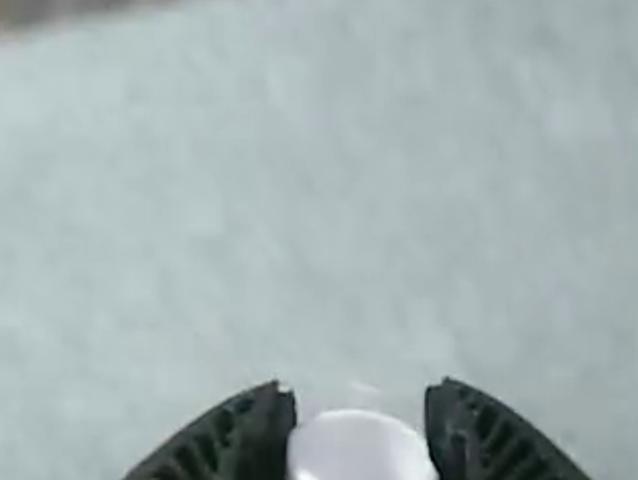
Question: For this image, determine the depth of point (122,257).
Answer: 49.5 cm

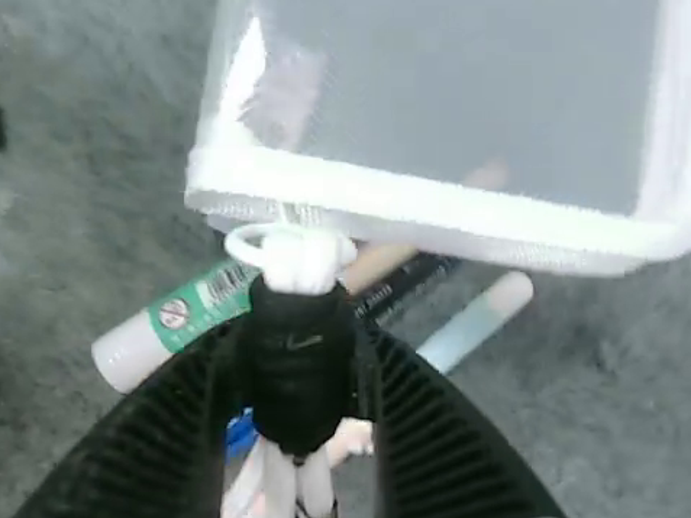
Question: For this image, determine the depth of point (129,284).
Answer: 20.7 cm

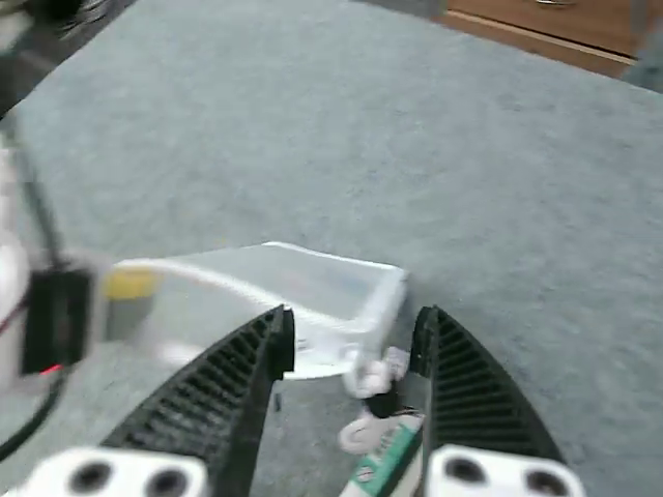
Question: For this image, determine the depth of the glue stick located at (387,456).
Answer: 30.8 cm

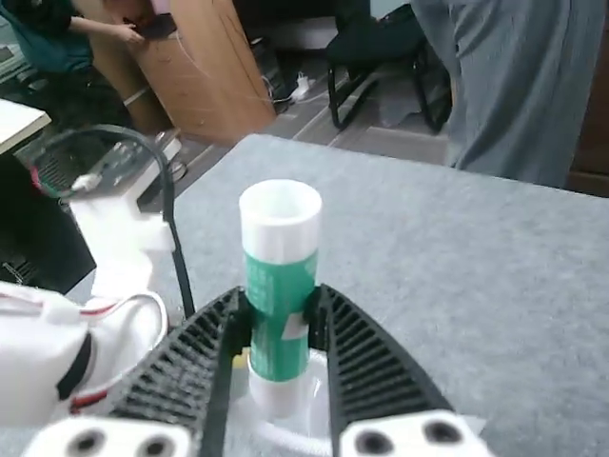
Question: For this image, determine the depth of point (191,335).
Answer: 10.7 cm

